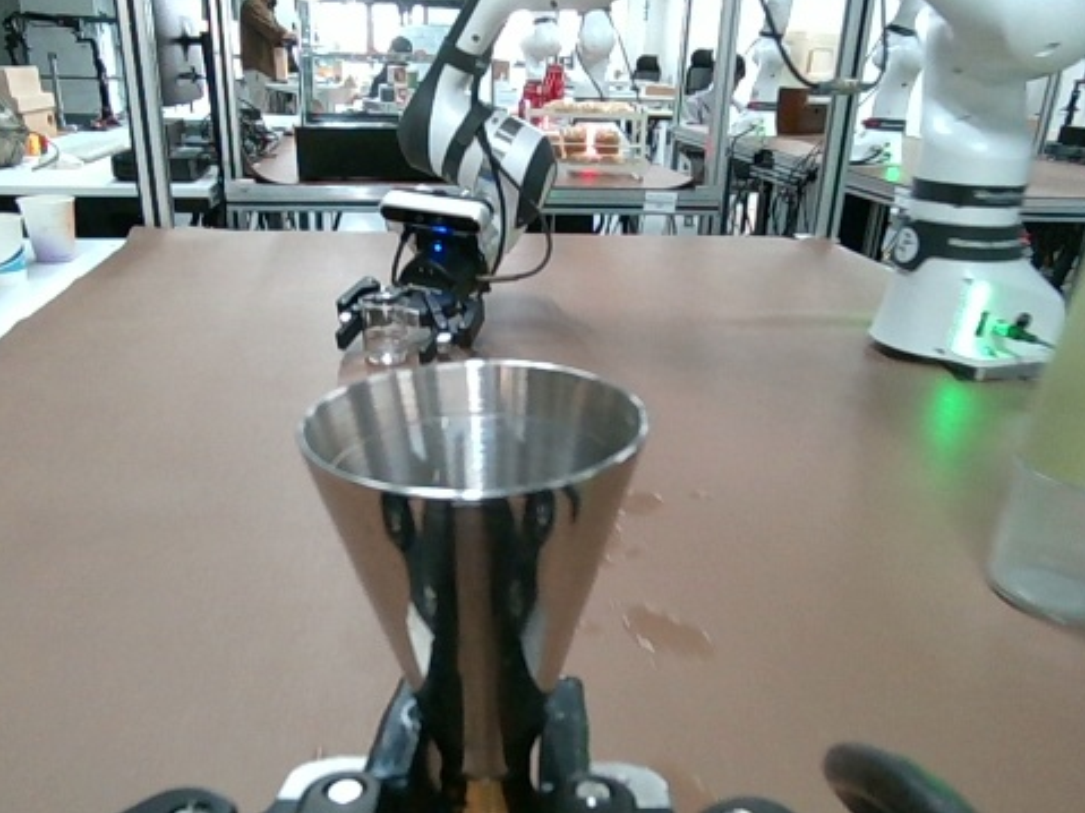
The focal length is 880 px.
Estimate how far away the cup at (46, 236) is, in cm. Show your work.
Real span ≈ 9.2 cm
Edges: (44, 195), (48, 260)
Apparent span = √((48 − 44)² + (260 − 195)²) = 65 px
Depth = focal length × real span / apparent span = 880 × 9.2 / 65 = 124.6 cm
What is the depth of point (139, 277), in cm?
115.9
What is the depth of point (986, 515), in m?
0.629
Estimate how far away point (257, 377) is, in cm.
83.0
